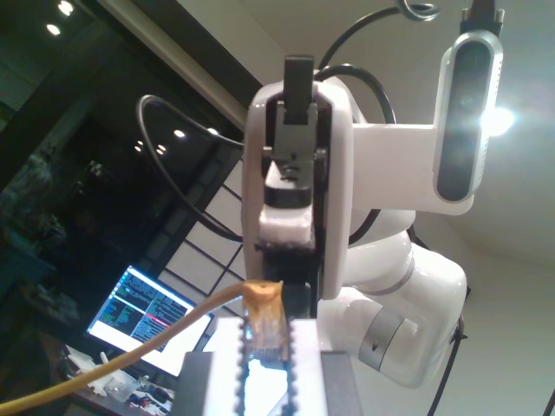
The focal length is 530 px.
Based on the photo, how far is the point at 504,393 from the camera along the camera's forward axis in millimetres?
2916

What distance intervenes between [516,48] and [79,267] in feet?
6.593

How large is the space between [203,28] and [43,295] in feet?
4.372

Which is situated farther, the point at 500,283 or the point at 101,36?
the point at 500,283

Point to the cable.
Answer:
[131, 359]

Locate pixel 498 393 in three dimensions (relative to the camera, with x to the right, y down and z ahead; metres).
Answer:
(1.208, 1.000, 2.935)

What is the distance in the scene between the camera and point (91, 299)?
2.348 metres

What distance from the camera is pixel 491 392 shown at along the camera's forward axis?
2.971 m

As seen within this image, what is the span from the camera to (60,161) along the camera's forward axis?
237.0 centimetres

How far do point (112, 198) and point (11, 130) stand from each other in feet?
1.647

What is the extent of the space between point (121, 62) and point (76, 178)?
1.882 feet

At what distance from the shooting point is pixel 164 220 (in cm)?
244.8

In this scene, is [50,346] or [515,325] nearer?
[50,346]

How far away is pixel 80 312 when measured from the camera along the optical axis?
7.644 ft

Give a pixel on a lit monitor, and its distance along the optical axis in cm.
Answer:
(143, 315), 197.4 cm

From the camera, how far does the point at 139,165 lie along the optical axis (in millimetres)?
2517

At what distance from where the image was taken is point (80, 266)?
2.415 metres

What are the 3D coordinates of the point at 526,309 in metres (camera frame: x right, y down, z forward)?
(1.469, 0.579, 3.158)

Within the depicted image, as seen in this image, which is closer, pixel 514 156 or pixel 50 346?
pixel 50 346
